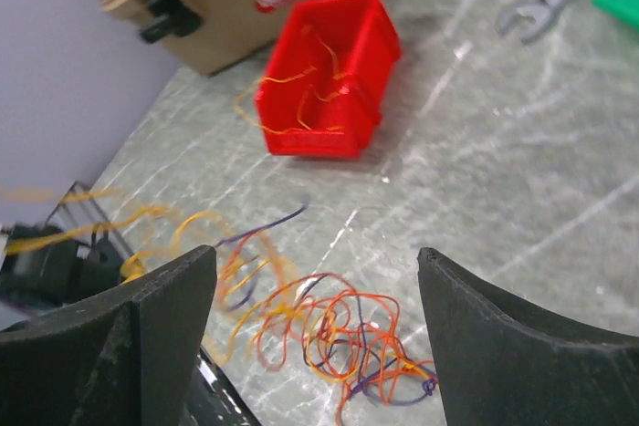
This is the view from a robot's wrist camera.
[INFO] the knot at (426, 382) forward distance from tips along the gripper's axis: 1 centimetre
[INFO] depth to the red bin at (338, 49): 51 centimetres
[INFO] end effector lateral offset to the knot at (426, 382): 8 centimetres to the right
